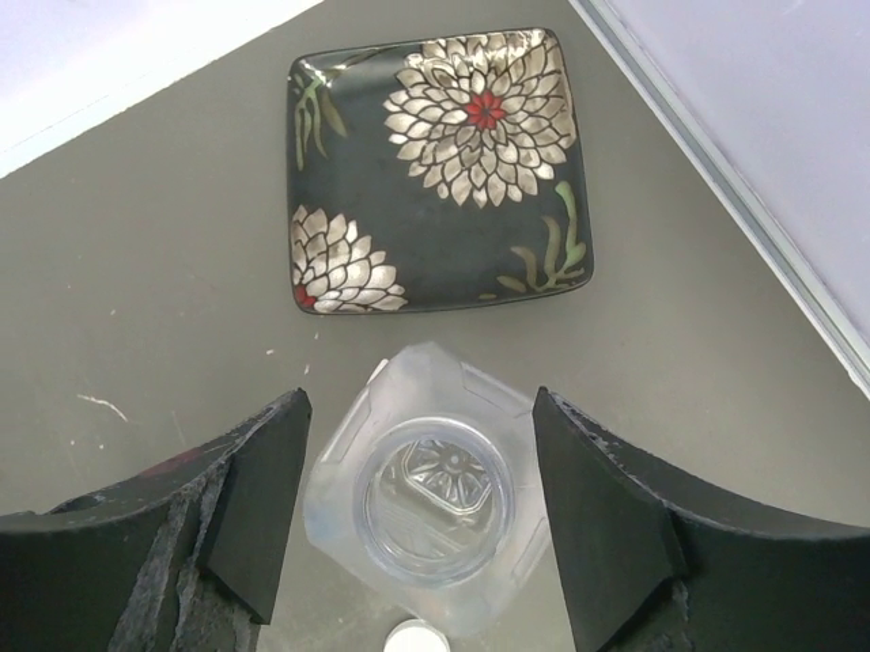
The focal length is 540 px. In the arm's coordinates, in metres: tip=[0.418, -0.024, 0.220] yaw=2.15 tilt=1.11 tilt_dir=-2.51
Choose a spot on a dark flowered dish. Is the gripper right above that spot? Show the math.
Dark flowered dish: at (439, 189)
Going straight down, the gripper lands at: (456, 435)
Offset right in the picture ≈ -0.011 m
Offset up in the picture ≈ 0.165 m
Picture right, in the arm's axes = (cos(yaw), sin(yaw)) = (cos(2.15), sin(2.15)) = (-0.547, 0.837)
Picture up, in the arm's axes = (-sin(yaw), cos(yaw)) = (-0.837, -0.547)
Move = offset right × picture right + offset up × picture up = -0.011 × (-0.547, 0.837) + 0.165 × (-0.837, -0.547) = (-0.132, -0.099) m
New position = tip + move = (0.418, -0.024) + (-0.132, -0.099) = (0.286, -0.123) m
Length of the move = √((-0.132)² + (-0.099)²) = 0.165 m
Lined up (within 0.02 m)? 0.165 ≥ 0.02, so no
